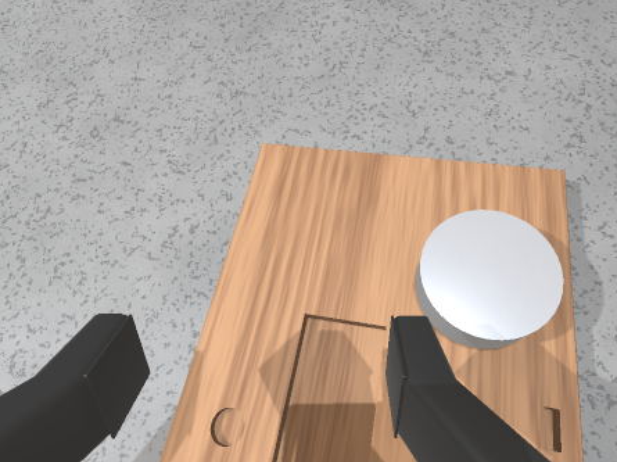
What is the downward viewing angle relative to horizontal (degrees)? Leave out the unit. 62
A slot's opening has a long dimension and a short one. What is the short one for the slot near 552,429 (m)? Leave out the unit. 0.005
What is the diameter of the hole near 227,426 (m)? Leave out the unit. 0.012
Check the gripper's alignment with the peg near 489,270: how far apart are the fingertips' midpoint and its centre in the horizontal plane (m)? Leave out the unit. 0.073
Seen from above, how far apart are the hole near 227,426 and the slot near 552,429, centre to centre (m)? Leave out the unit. 0.107
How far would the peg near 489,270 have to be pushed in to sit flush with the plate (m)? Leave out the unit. 0.018
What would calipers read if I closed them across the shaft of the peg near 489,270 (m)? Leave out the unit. 0.046
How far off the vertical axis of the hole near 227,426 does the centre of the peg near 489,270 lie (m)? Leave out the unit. 0.102
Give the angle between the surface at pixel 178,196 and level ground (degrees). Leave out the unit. 0
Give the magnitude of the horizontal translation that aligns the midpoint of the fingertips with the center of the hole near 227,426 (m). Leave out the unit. 0.031
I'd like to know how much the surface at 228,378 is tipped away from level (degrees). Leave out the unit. 0
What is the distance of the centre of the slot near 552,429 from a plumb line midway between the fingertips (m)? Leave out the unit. 0.087
